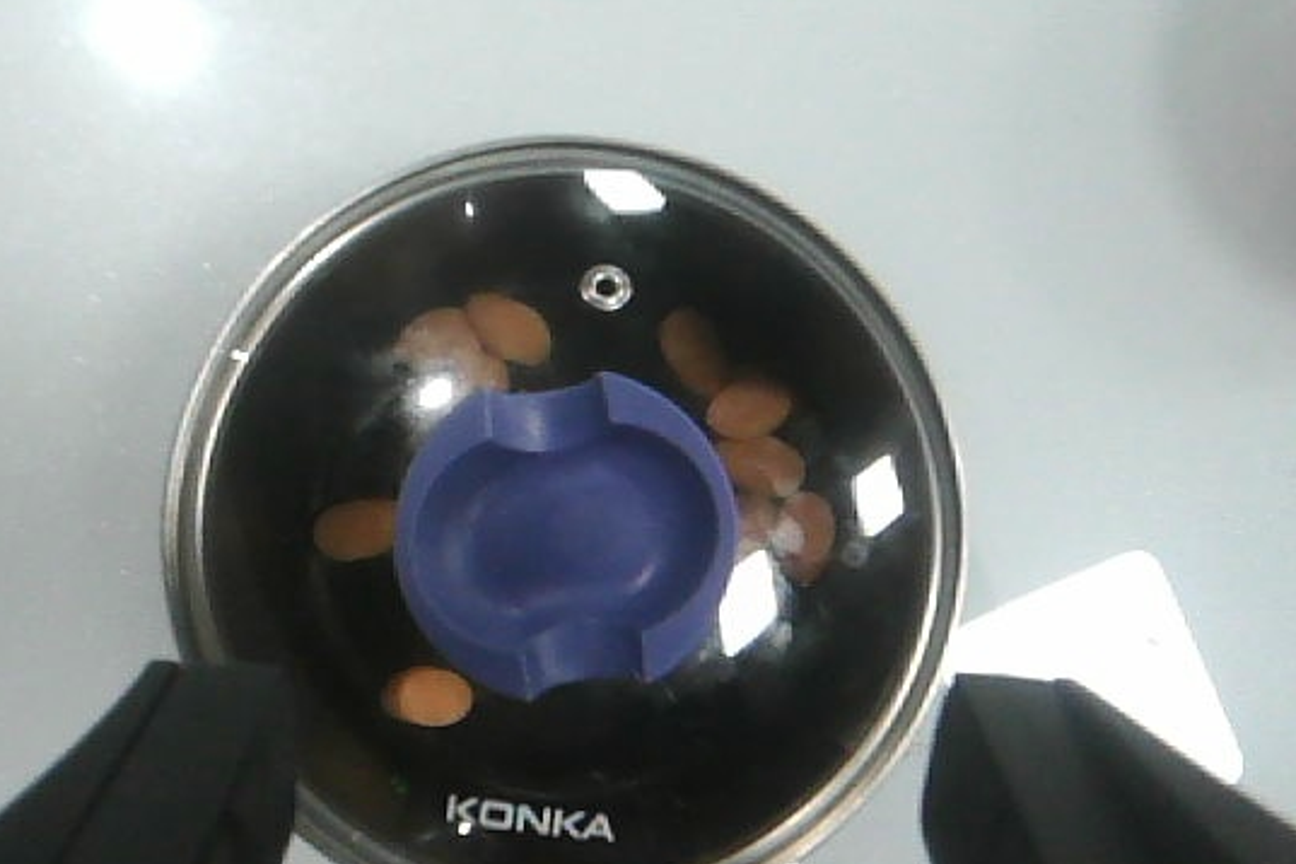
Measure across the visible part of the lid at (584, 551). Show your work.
Physical size ≈ 17.0 cm
Opposite edges: (360, 199), (783, 863)
Apparent size = sqrt((783 - 360)^2 + (863 - 199)^2) = 787 px
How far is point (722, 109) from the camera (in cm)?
35.0
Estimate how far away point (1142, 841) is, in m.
0.085
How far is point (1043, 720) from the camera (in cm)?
9.9
